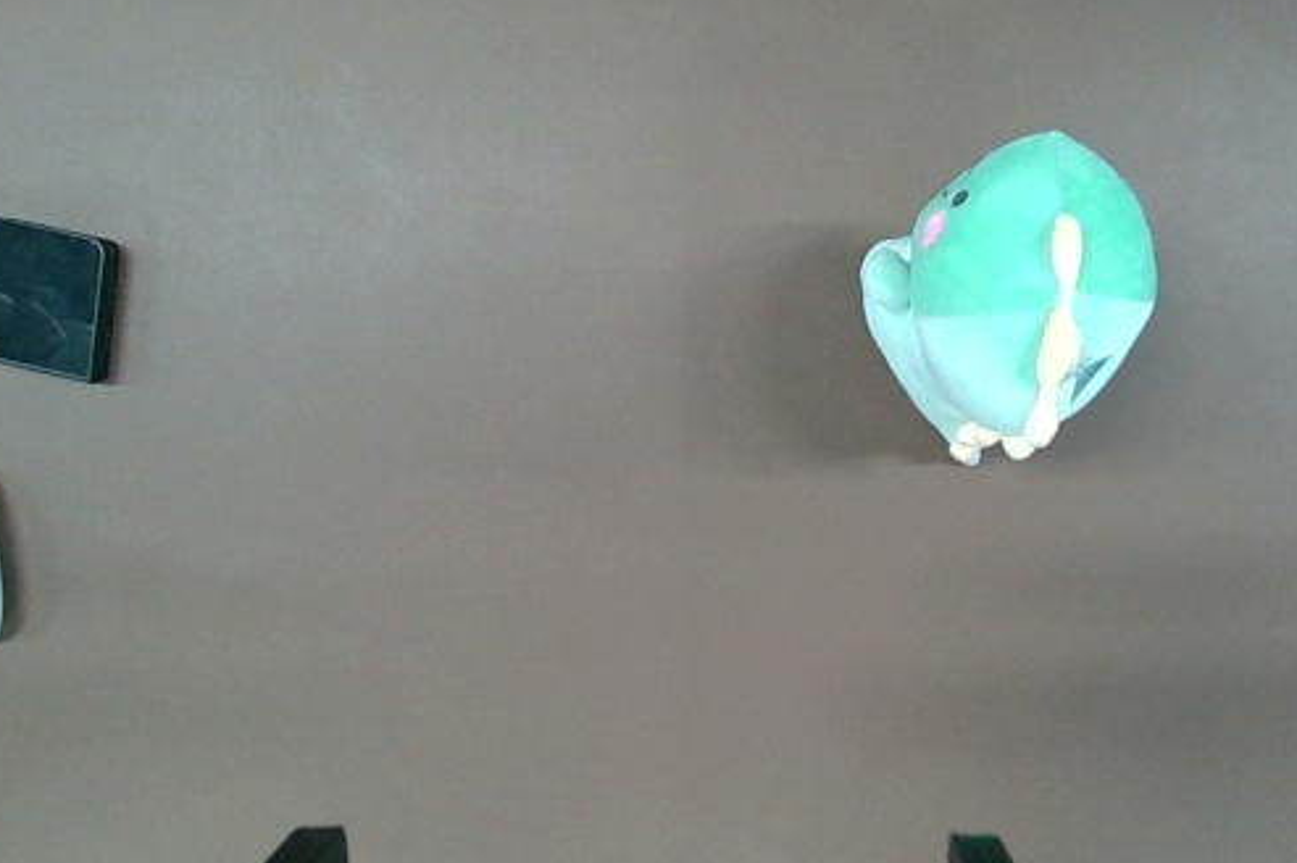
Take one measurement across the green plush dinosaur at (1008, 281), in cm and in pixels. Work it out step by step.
Actual size ≈ 10.9 cm
Endpoints: (939, 196), (1098, 392)
Size in the image = √((1098 - 939)² + (392 - 196)²) = 252 px
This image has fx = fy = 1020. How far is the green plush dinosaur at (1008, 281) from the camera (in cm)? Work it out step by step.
Depth = focal length × actual size / size in the image = 1020 × 10.9 / 252 = 44.1 cm
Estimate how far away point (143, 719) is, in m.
0.645
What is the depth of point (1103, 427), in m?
0.598
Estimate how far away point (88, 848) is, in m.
0.660
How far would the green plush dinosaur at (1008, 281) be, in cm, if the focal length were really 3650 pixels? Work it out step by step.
Depth = focal length × actual size / size in the image = 3650 × 10.9 / 252 = 157.9 cm
